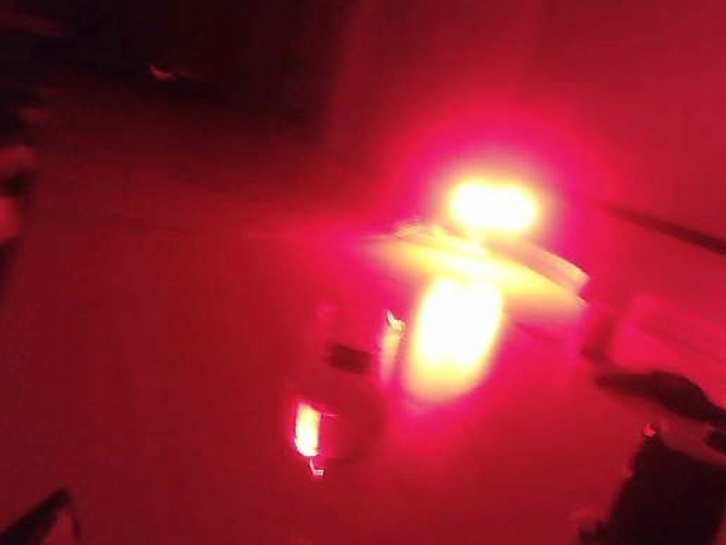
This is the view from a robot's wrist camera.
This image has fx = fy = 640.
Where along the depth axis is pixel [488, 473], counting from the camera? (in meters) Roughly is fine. 0.69 meters
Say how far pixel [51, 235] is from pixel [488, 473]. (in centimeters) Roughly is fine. 77 centimeters
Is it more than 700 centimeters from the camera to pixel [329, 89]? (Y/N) N
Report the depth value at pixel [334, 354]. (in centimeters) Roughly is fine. 42 centimeters
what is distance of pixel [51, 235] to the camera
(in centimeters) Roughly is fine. 104 centimeters
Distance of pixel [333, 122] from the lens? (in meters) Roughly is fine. 2.83 meters
